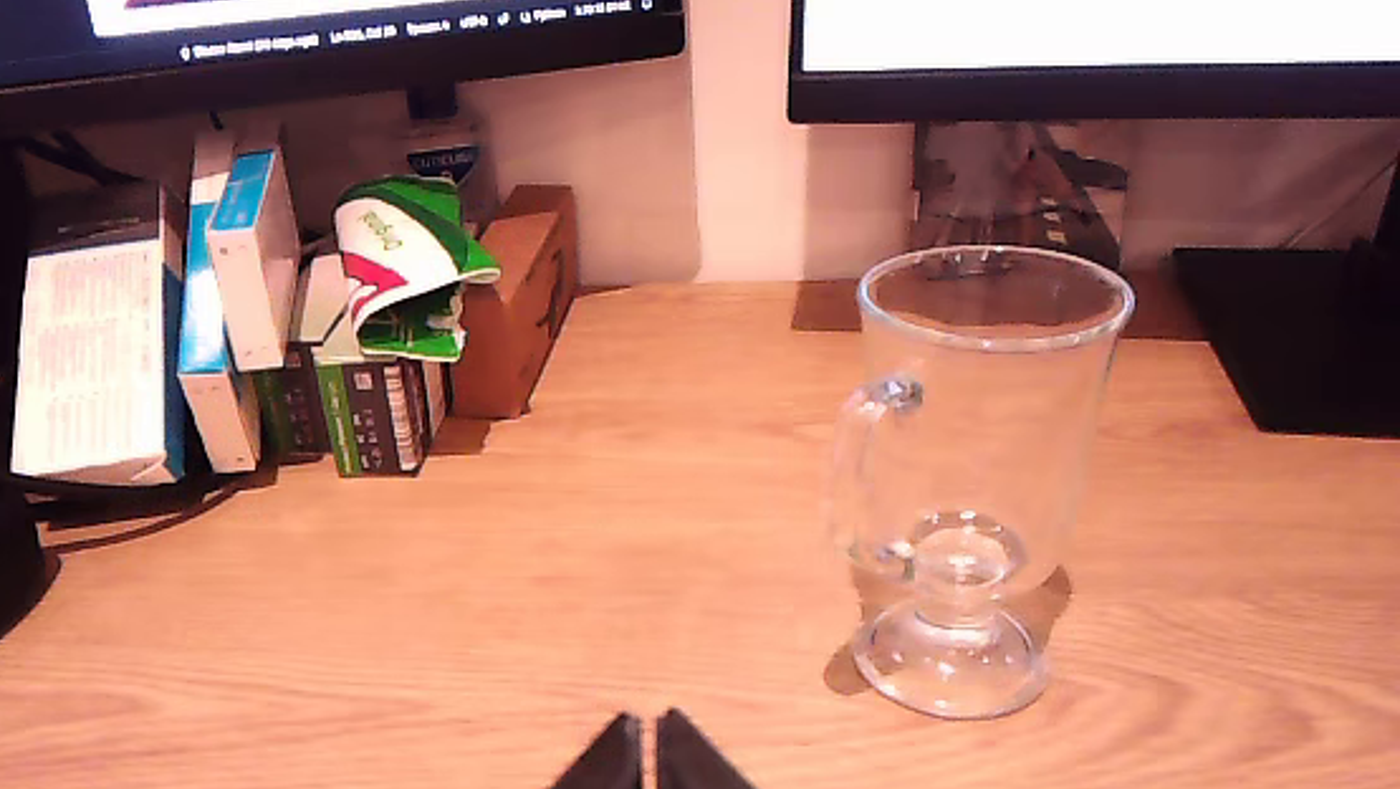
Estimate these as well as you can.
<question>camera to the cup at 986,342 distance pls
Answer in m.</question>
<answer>approx. 0.248m</answer>
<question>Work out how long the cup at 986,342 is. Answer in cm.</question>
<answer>approx. 12.7cm</answer>
